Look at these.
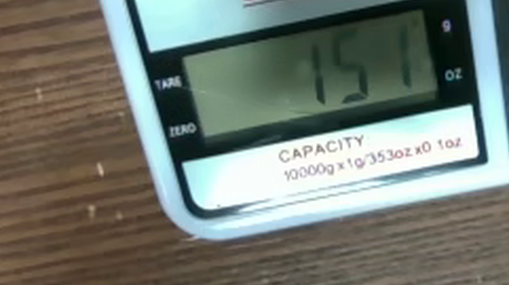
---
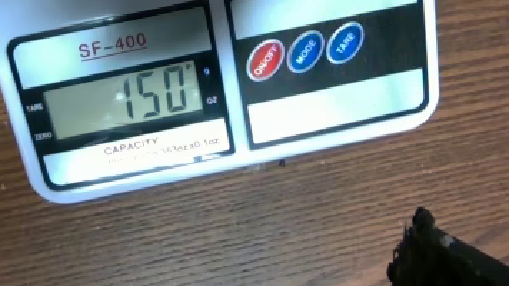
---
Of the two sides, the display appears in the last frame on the left.
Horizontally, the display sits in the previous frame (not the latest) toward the right.
